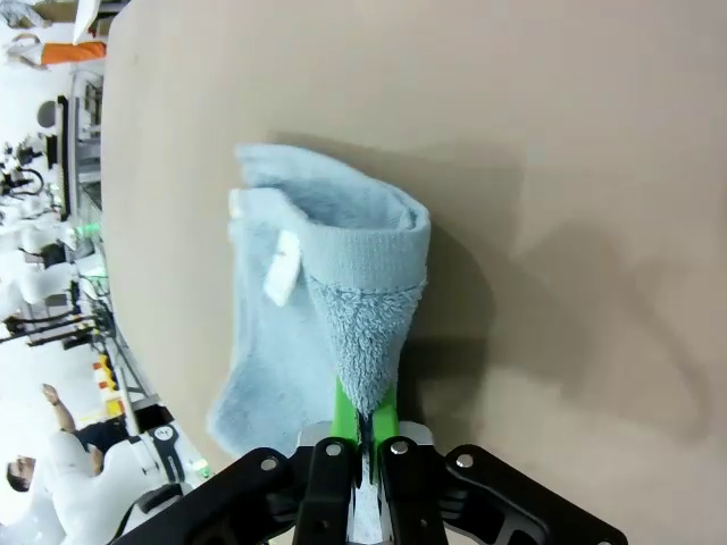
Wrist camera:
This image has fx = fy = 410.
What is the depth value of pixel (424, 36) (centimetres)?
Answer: 14.1
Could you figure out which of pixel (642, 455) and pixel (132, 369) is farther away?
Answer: pixel (132, 369)
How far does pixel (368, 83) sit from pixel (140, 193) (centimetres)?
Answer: 39.8
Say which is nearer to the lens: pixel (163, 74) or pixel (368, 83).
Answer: pixel (368, 83)
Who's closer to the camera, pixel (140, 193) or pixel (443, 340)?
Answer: pixel (443, 340)
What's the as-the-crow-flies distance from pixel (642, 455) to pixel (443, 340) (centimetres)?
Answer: 9.4
